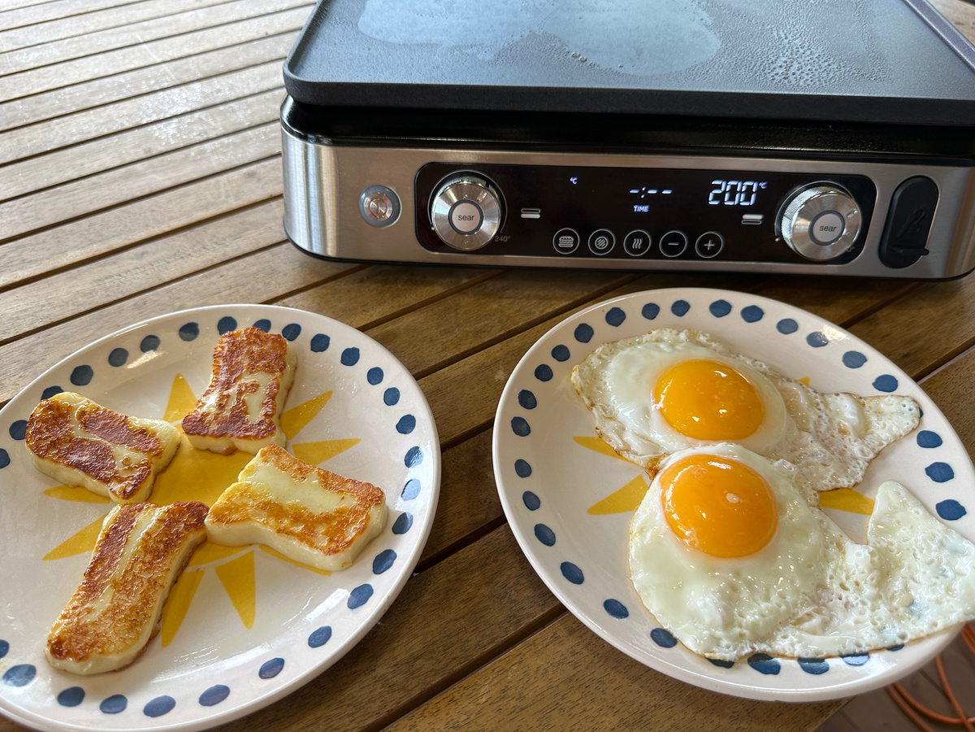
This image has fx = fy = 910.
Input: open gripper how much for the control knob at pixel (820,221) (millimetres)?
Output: 37 mm.
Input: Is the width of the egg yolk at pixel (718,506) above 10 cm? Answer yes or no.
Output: No.
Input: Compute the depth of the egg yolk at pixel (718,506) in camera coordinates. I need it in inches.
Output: 14.5 in.
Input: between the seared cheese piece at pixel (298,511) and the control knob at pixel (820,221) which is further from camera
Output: The control knob.
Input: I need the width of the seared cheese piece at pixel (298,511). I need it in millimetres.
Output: 38 mm.
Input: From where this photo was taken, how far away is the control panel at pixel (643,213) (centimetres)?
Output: 43.2 cm.
